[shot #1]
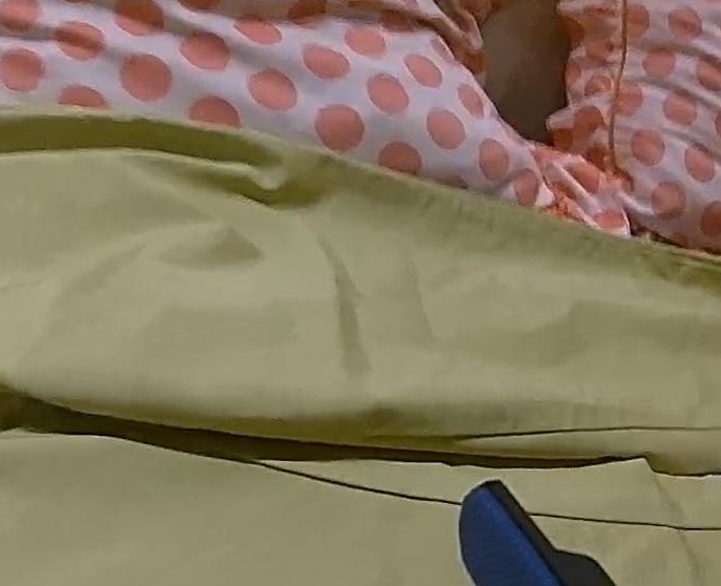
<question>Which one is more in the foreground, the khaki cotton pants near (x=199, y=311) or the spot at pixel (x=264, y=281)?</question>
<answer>the khaki cotton pants near (x=199, y=311)</answer>
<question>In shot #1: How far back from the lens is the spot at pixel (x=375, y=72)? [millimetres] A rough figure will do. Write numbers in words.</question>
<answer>three hundred eighty-four millimetres</answer>
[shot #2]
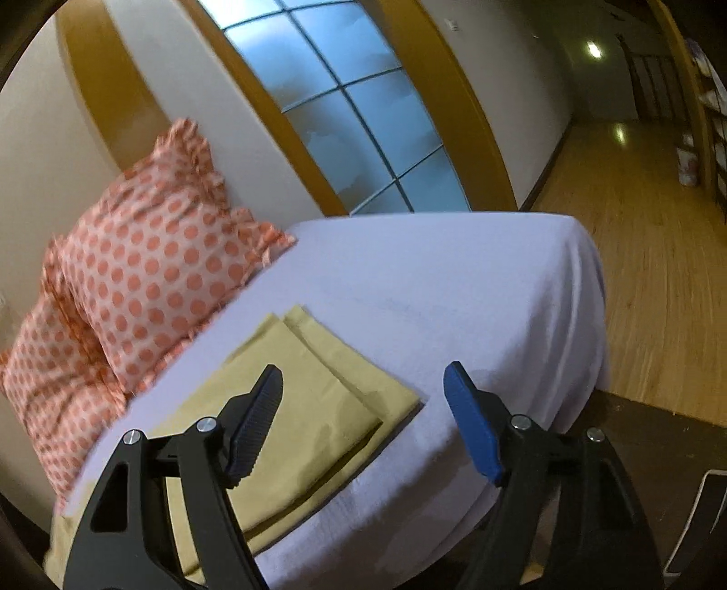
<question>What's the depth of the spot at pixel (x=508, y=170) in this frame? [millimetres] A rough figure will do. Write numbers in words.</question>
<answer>one thousand two hundred seventy millimetres</answer>
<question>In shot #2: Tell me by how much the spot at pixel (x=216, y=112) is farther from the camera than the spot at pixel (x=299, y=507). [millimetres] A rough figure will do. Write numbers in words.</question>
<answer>four hundred eleven millimetres</answer>
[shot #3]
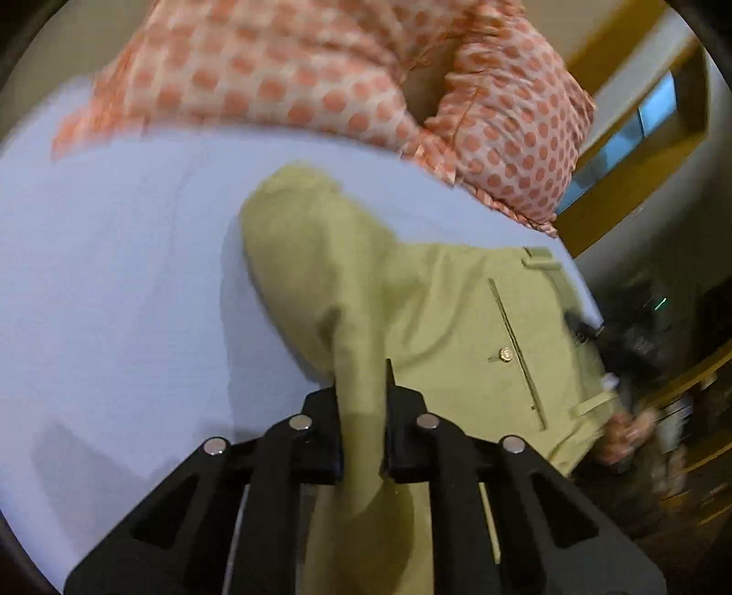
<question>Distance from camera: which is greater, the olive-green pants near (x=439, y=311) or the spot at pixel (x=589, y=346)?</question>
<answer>the spot at pixel (x=589, y=346)</answer>
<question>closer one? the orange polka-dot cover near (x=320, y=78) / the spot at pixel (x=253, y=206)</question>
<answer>the spot at pixel (x=253, y=206)</answer>
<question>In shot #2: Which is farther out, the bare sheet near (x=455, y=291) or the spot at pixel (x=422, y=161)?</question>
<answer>the spot at pixel (x=422, y=161)</answer>
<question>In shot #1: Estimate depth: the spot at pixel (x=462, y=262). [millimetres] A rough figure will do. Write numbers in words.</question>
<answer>three hundred forty-eight millimetres</answer>
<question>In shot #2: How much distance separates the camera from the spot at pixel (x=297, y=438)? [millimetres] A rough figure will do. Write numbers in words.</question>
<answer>one hundred forty millimetres</answer>
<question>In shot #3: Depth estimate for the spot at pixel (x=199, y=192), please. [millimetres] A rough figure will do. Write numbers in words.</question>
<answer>one hundred seventy-one millimetres</answer>
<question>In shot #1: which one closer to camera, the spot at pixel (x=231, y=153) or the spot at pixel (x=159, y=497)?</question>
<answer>the spot at pixel (x=159, y=497)</answer>
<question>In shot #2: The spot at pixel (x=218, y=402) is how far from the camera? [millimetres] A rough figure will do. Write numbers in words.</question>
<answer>two hundred two millimetres</answer>
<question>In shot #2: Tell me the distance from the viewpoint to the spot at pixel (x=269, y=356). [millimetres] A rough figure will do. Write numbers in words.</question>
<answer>two hundred fifteen millimetres</answer>
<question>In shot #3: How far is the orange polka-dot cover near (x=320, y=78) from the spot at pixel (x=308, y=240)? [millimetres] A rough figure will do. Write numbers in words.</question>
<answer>two hundred forty-five millimetres</answer>
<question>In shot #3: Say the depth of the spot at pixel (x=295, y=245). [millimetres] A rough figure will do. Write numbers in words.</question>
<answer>one hundred thirty-one millimetres</answer>
